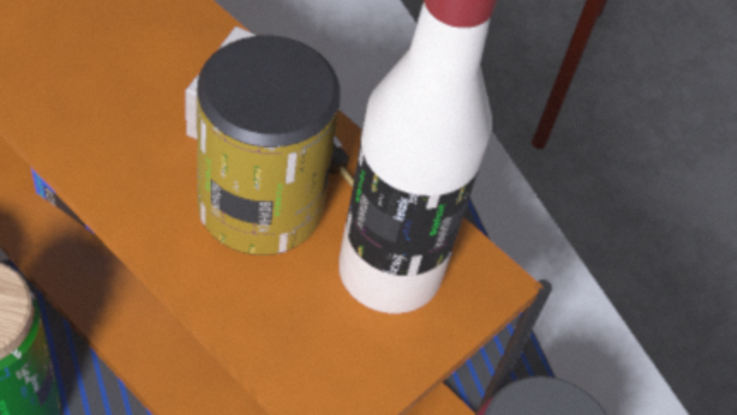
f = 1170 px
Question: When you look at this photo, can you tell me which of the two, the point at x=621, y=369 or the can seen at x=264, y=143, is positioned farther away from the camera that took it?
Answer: The point at x=621, y=369

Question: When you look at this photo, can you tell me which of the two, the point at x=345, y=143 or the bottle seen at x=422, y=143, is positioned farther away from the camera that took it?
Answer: The point at x=345, y=143

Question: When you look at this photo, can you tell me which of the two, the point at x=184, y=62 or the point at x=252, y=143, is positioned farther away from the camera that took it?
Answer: The point at x=184, y=62

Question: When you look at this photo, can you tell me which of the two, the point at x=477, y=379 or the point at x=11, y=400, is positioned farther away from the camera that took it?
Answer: The point at x=477, y=379

